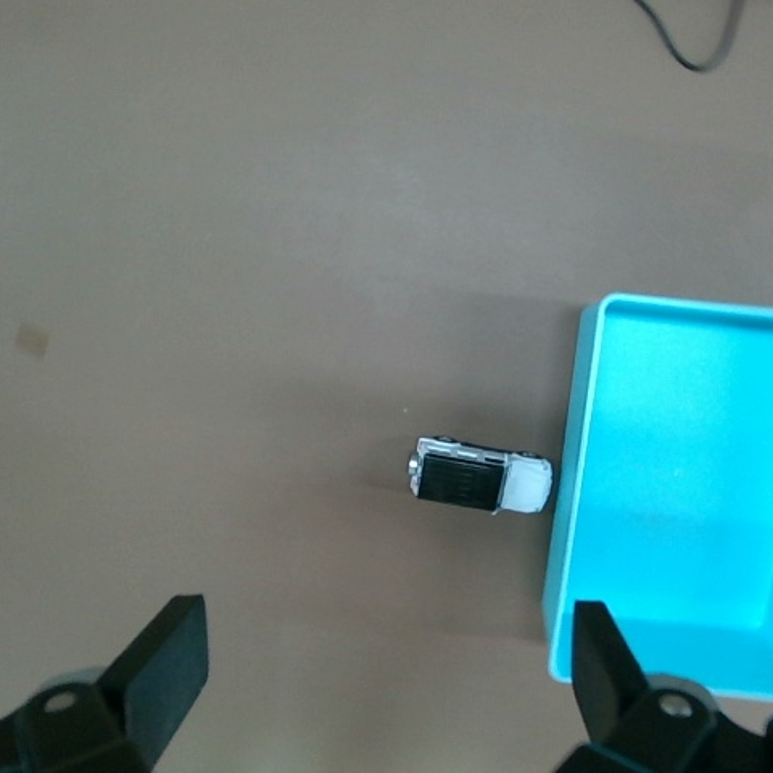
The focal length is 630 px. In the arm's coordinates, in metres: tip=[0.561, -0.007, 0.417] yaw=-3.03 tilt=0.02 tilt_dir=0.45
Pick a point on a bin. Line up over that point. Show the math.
Bin: pixel (562, 533)
Going straight down, the gripper lands at: (429, 397)
Gap right in the picture: about 0.110 m
Gap up in the picture: about -0.103 m
Picture right, in the arm's axes = (cos(yaw), sin(yaw)) = (cos(-3.03), sin(-3.03)) = (-0.994, -0.111)
Picture up, in the arm's axes = (-sin(yaw), cos(yaw)) = (0.111, -0.994)
Move = gap right * picture right + gap up * picture up = 0.110 * (-0.994, -0.111) + (-0.103) * (0.111, -0.994) = (-0.121, 0.090) m
Target = tip + move = (0.561, -0.007) + (-0.121, 0.090) = (0.440, 0.083) m
Distance to move = sqrt((-0.121)^2 + 0.090^2) = 0.151 m
Lined up already (within 0.02 m)? 0.151 >= 0.02, so no
